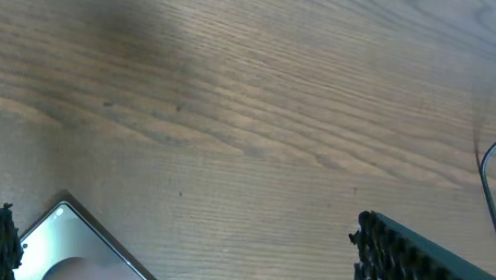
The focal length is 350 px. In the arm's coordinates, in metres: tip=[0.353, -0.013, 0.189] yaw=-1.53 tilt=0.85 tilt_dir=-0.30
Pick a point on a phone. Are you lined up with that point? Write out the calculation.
Phone: pixel (78, 267)
Where the gripper would land, going straight down: (104, 227)
Gap right in the image ~ -0.016 m
Gap up in the image ~ -0.027 m
Image right, in the arm's axes = (cos(yaw), sin(yaw)) = (cos(-1.53), sin(-1.53)) = (0.041, -0.999)
Image up, in the arm's axes = (-sin(yaw), cos(yaw)) = (0.999, 0.041)
Move = gap right * image right + gap up * image up = -0.016 * (0.041, -0.999) + (-0.027) * (0.999, 0.041) = (-0.028, 0.015) m
New position = tip + move = (0.353, -0.013) + (-0.028, 0.015) = (0.325, 0.002) m
Length of the move = sqrt((-0.028)**2 + 0.015**2) = 0.032 m
Lined up (within 0.02 m)? 0.032 >= 0.02, so no
